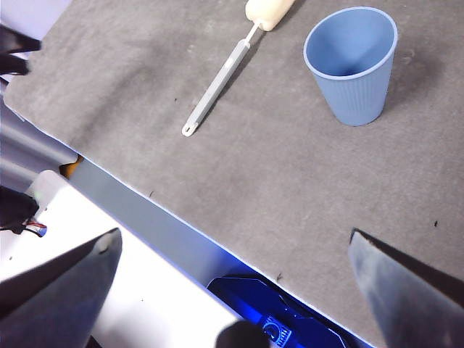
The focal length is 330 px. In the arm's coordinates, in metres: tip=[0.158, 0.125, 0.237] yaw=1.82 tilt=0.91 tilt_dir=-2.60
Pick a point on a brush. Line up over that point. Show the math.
Brush: at (221, 76)
Where the gripper would land: (318, 302)
Offset right in the picture ~ -0.106 m
Offset up in the picture ~ 0.319 m
Picture right, in the arm's axes = (cos(yaw), sin(yaw)) = (cos(1.82), sin(1.82)) = (-0.247, 0.969)
Picture up, in the arm's axes = (-sin(yaw), cos(yaw)) = (-0.969, -0.247)
Move = offset right * picture right + offset up * picture up = -0.106 * (-0.247, 0.969) + 0.319 * (-0.969, -0.247) = (-0.283, -0.182) m
Target = tip + move = (0.158, 0.125) + (-0.283, -0.182) = (-0.125, -0.057) m
Distance to move = sqrt((-0.283)**2 + (-0.182)**2) = 0.336 m
Lined up before moving (within 0.02 m)? 0.336 >= 0.02, so no
